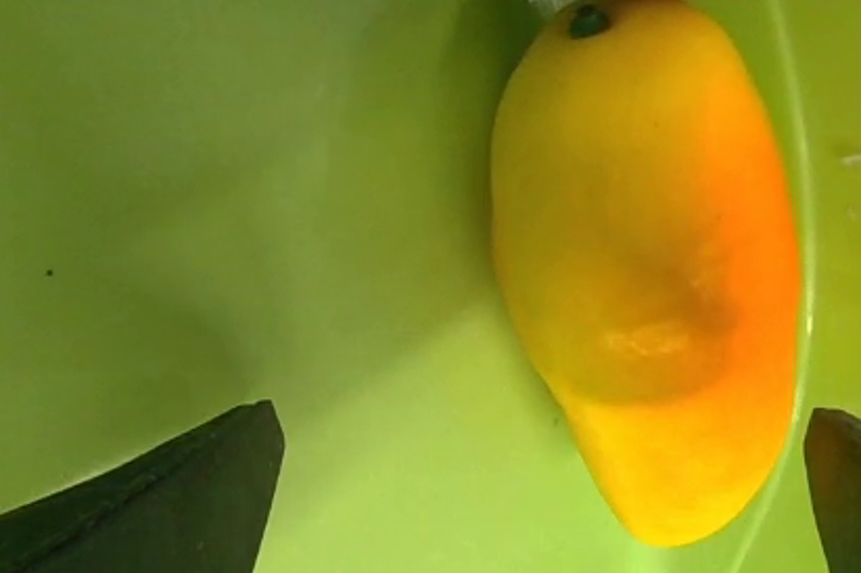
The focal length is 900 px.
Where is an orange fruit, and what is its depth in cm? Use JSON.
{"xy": [640, 199], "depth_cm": 14.9}
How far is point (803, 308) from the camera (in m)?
0.207
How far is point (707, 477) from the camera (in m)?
0.185
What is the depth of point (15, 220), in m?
0.122
